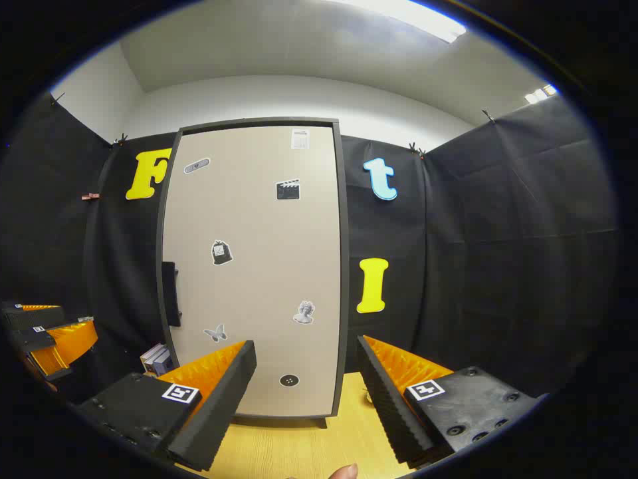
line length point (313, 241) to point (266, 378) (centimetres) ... 31.3
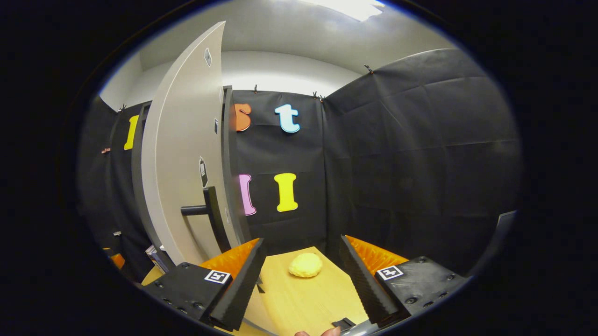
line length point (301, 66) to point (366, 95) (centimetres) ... 92.5
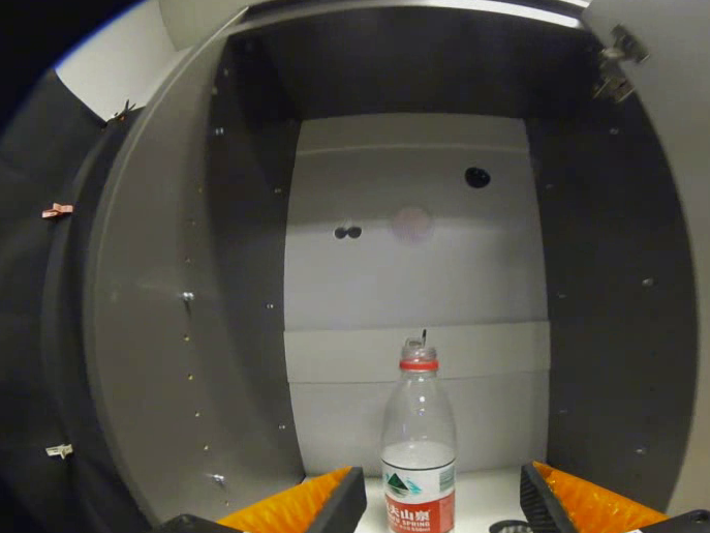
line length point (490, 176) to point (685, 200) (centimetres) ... 33.3
